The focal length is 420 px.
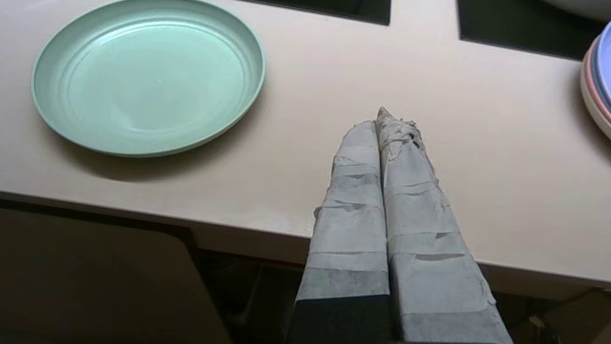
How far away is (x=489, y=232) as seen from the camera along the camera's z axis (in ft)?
1.125

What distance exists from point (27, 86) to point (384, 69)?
33.2 centimetres

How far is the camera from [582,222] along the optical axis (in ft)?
1.146

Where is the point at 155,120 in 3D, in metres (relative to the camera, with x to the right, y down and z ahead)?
(-0.131, -0.046, 0.380)

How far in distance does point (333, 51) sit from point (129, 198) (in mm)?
241

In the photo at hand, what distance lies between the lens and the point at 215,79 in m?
0.406

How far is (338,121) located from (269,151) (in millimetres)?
72

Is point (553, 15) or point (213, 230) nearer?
point (213, 230)

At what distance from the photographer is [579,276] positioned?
0.325 meters

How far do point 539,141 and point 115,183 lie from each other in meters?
0.384

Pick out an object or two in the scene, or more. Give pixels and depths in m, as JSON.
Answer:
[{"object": "dish", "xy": [149, 75], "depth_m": 0.403}, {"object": "desk", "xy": [446, 134], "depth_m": 0.390}, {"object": "pinkish-cream plate", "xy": [603, 119], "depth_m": 0.374}]

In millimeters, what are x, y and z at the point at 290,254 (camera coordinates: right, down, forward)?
(-12, 71, 366)

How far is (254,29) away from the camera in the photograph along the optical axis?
0.445 meters

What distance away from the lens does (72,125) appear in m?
0.363

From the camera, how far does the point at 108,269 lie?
487 millimetres

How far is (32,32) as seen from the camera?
42.4 cm
